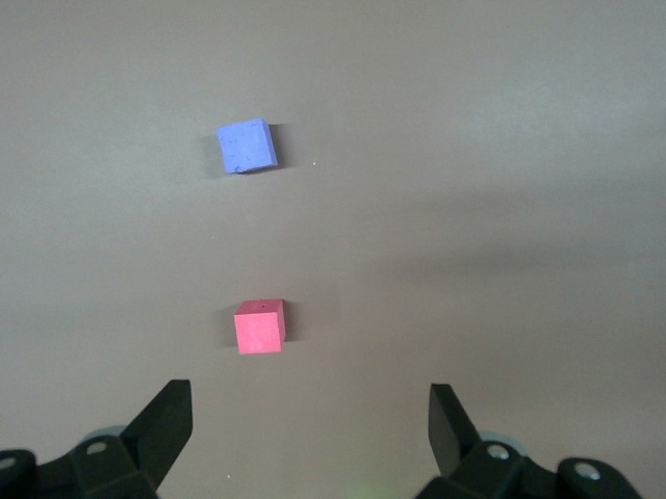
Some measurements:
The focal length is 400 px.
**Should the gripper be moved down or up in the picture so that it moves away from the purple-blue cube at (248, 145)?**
Down

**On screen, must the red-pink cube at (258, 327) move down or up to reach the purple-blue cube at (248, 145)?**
Up

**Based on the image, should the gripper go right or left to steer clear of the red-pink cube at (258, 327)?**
Right

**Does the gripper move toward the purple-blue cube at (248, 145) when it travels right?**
No

